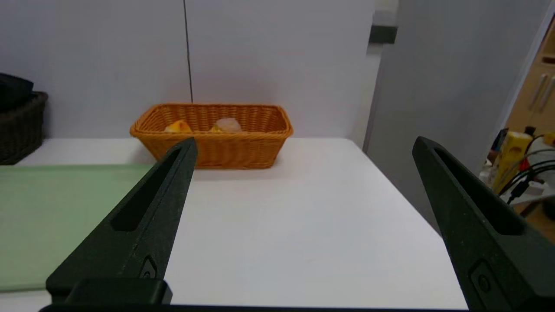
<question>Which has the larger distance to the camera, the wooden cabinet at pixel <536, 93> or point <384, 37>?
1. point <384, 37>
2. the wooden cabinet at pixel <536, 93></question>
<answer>2. the wooden cabinet at pixel <536, 93></answer>
